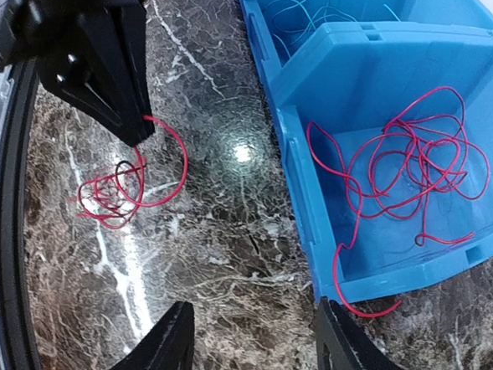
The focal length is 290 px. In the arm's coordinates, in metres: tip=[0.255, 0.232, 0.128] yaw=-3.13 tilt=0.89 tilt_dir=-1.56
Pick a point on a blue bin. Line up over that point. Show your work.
Blue bin: at (354, 74)
Spot straight below the gripper: (255, 306)
Offset right in the picture ≈ 0.069 m
Offset up in the picture ≈ 0.146 m
Picture right, in the arm's axes = (cos(yaw), sin(yaw)) = (cos(-3.13), sin(-3.13)) = (-1.000, -0.012)
Picture up, in the arm's axes = (-sin(yaw), cos(yaw)) = (0.012, -1.000)
Move = offset right × picture right + offset up × picture up = 0.069 × (-1.000, -0.012) + 0.146 × (0.012, -1.000) = (-0.067, -0.147) m
Goal = tip + move = (0.255, 0.232) + (-0.067, -0.147) = (0.188, 0.085) m
Length of the move = √((-0.067)² + (-0.147)²) = 0.162 m
Lined up before the move (within 0.02 m)? 0.162 ≥ 0.02, so no
